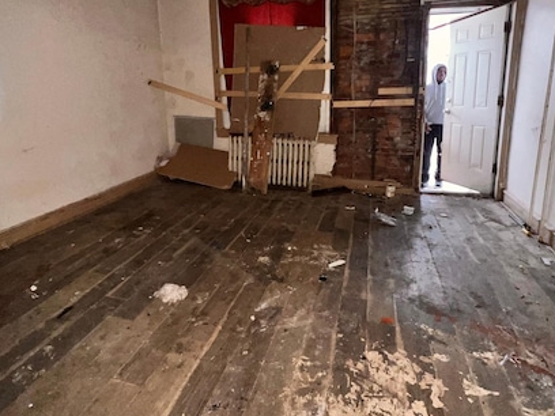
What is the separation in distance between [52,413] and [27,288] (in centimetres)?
111

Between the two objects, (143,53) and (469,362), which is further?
(143,53)

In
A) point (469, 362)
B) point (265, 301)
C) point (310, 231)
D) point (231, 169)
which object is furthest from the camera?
point (231, 169)

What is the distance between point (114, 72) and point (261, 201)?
211 centimetres

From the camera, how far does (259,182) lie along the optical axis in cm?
423

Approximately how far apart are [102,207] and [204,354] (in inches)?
99.2

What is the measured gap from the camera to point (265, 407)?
1.52m

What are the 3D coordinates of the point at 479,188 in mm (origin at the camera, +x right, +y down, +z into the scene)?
(2334, -253, 4133)

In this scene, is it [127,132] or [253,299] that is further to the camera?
[127,132]

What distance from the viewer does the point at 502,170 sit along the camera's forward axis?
12.4 ft

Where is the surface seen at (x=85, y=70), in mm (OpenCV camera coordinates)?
(-1863, -1349, 3350)

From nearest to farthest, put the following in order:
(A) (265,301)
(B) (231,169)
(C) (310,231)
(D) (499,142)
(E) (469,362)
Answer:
1. (E) (469,362)
2. (A) (265,301)
3. (C) (310,231)
4. (D) (499,142)
5. (B) (231,169)

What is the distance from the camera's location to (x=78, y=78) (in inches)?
129

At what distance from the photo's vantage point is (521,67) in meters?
3.34

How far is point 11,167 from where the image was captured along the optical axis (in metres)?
2.80

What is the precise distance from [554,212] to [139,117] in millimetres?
4210

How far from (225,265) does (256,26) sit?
2924 millimetres

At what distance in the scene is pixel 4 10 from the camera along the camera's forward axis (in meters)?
2.54

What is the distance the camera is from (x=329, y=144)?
14.0 feet

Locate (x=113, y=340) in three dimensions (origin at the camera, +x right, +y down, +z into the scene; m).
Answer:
(-0.82, 0.64, 1.90)

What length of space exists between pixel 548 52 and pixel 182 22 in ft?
12.7

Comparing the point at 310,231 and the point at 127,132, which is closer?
the point at 310,231

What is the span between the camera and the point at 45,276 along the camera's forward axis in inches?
97.3
